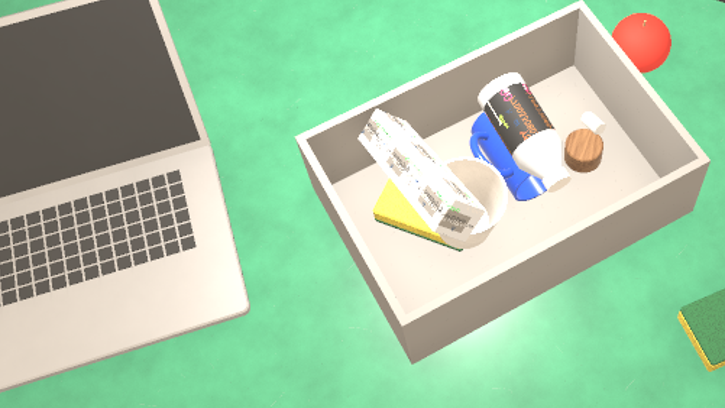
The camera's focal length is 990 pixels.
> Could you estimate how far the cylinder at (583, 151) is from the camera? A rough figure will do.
117 cm
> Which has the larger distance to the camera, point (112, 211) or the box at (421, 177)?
point (112, 211)
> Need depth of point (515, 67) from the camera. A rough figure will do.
120 cm
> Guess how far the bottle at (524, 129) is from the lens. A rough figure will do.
108 cm
